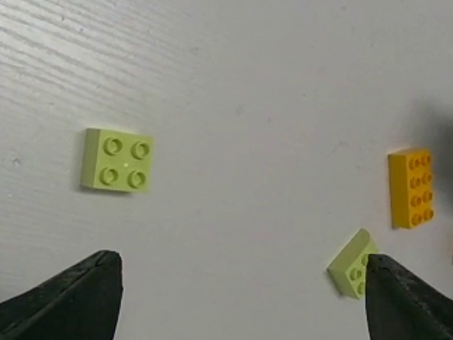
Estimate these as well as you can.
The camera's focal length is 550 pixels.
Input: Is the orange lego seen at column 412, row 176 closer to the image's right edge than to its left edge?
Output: Yes.
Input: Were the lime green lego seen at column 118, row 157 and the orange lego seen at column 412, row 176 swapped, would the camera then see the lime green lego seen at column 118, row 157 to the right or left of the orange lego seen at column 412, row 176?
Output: Right.
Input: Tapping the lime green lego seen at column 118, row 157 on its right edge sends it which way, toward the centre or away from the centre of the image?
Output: Away from the centre.
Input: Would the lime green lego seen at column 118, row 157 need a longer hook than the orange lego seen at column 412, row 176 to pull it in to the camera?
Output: No.
